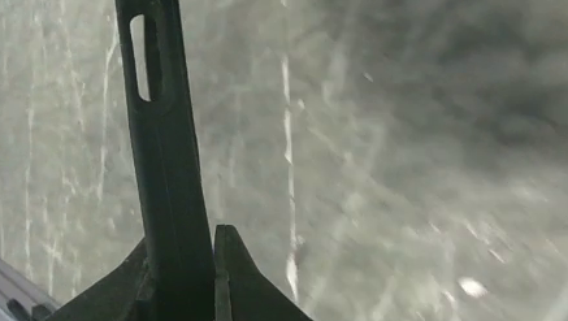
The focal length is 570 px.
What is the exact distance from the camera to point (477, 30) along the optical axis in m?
0.18

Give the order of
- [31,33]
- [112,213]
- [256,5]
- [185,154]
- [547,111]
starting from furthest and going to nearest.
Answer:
[31,33] > [112,213] > [256,5] > [547,111] > [185,154]

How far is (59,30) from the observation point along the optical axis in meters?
0.40

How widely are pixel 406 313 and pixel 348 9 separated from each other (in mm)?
117

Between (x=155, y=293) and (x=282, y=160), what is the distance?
0.512 feet

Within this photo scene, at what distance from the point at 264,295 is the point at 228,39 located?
0.636 ft

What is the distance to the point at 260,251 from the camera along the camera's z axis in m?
0.28

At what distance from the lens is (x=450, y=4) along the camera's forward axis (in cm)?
18.8

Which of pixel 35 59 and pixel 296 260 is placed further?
pixel 35 59

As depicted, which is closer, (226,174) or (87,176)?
(226,174)

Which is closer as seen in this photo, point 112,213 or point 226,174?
point 226,174

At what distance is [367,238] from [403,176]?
32 mm

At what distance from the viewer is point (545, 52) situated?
6.72 inches

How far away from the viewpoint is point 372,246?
22.7cm

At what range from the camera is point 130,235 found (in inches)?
14.70

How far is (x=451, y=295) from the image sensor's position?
0.21 meters

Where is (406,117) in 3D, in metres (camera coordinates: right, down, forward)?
(0.043, -0.015, 0.207)

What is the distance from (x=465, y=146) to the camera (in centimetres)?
19.3

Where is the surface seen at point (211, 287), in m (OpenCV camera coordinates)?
(-0.015, 0.025, 0.112)

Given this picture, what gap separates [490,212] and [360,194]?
5.1 centimetres

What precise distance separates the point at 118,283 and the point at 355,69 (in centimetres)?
14.6

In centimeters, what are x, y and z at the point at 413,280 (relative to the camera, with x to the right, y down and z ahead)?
(4.7, 4.4, 21.6)

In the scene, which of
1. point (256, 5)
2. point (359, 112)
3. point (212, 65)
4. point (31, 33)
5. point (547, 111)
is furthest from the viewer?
point (31, 33)
